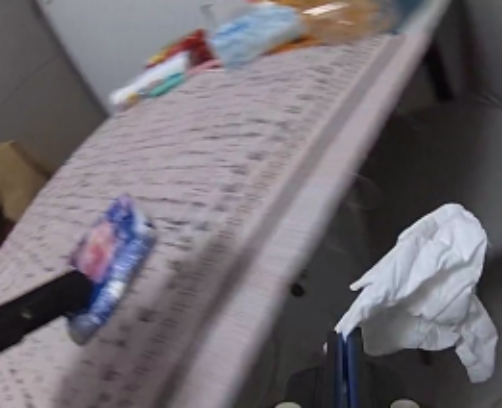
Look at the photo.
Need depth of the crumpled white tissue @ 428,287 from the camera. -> Approximately 11.3 cm
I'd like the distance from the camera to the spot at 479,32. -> Approximately 59.8 cm
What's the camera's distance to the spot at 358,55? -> Approximately 37.9 cm
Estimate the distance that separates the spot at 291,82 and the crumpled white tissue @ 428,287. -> Approximately 33.0 cm
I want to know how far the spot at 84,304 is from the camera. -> Approximately 16.4 cm
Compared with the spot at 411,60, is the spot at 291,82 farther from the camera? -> Yes
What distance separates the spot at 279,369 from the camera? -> Approximately 97.1 cm
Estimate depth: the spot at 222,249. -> Approximately 24.0 cm
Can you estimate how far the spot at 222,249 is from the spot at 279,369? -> Approximately 85.7 cm
